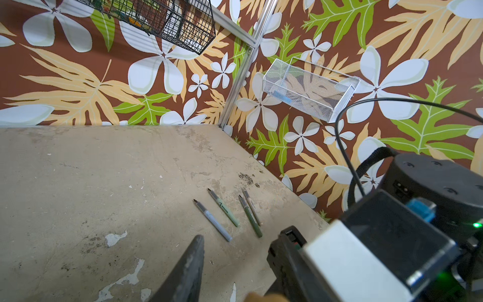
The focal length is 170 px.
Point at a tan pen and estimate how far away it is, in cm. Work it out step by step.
Location: (249, 199)
Opposite edges: (244, 189), (260, 225)
Apparent span = sqrt((260 - 244)**2 + (225 - 189)**2) = 39 px
Real span ~ 11.2 cm
Distance = focal length * real span / apparent span = 170 * 11.2 / 39 = 48.8 cm
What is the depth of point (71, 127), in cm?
42.3
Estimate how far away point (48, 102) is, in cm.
40.0
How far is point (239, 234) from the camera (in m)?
0.391
